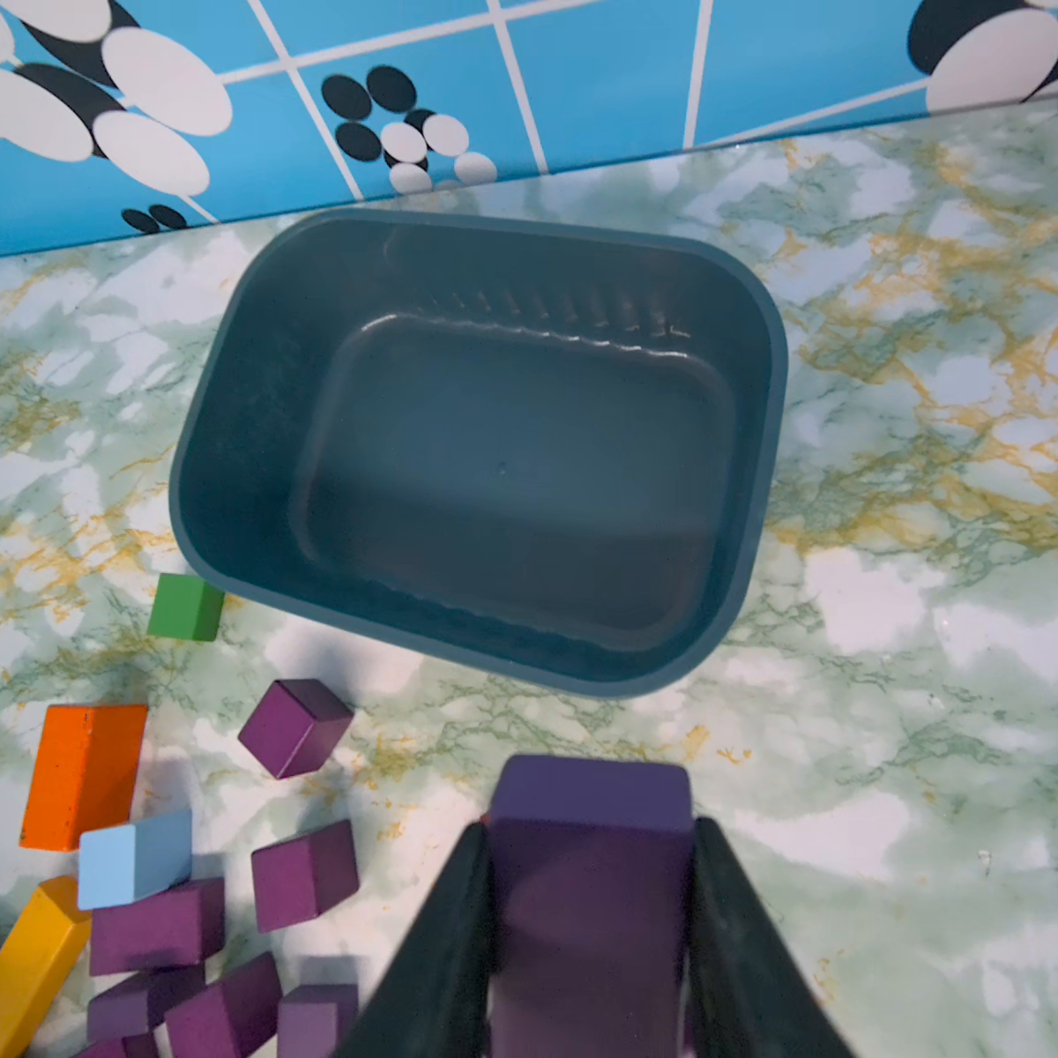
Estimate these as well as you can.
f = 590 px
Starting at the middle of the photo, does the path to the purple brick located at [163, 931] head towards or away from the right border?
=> Away from
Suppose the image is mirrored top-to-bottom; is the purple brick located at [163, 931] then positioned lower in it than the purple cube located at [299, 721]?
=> No
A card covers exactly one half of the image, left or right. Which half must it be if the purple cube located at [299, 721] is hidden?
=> Left
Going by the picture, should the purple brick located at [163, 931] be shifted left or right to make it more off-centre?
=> Left
